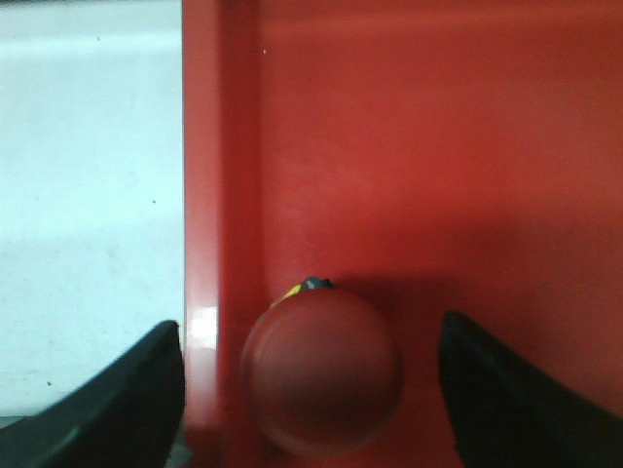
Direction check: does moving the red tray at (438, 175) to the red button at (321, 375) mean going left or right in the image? Left
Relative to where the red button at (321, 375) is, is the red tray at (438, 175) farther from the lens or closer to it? Farther
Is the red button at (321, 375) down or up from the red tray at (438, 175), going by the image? Down
